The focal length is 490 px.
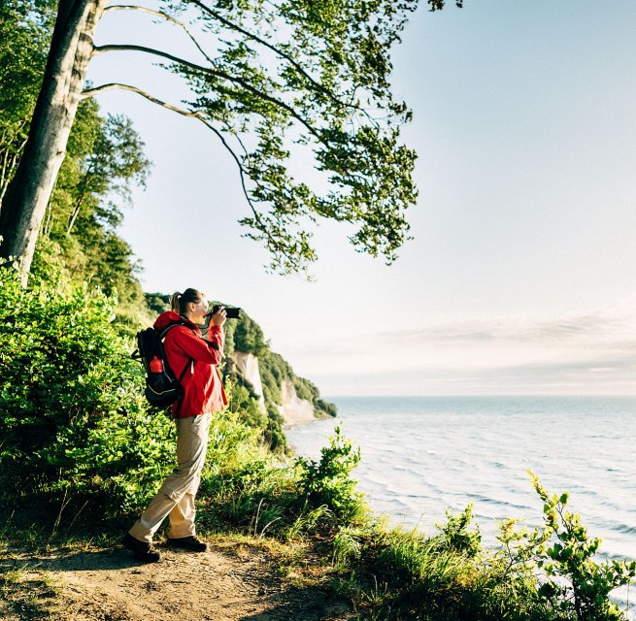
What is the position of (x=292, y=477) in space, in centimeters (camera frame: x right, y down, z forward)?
(-32, 212, 617)

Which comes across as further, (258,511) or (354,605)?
(258,511)

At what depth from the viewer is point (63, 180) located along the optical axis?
22.5m

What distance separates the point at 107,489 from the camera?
4.64 metres

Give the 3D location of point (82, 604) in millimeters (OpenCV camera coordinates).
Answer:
(-1603, 2003, 3311)

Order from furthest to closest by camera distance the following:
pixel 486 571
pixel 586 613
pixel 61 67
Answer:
pixel 61 67 > pixel 486 571 > pixel 586 613

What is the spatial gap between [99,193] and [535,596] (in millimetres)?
31946

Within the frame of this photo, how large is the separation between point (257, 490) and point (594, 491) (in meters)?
20.7

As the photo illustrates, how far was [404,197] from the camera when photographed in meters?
8.45

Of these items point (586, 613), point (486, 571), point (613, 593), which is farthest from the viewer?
point (613, 593)

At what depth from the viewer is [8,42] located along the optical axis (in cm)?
1485

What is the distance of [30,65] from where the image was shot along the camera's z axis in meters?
15.2

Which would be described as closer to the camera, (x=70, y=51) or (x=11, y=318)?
(x=11, y=318)

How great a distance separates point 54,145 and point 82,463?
194 inches

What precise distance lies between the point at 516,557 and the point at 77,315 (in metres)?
4.56

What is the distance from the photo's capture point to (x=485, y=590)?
3.93 m

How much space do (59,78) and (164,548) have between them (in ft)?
21.8

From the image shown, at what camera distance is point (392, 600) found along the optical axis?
3906 millimetres

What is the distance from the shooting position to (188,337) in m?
4.12

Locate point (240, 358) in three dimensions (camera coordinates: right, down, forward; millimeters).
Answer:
(-11380, 7042, 71375)

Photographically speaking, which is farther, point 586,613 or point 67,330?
point 67,330

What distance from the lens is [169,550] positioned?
4.33 metres

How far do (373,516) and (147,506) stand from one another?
7.91 ft
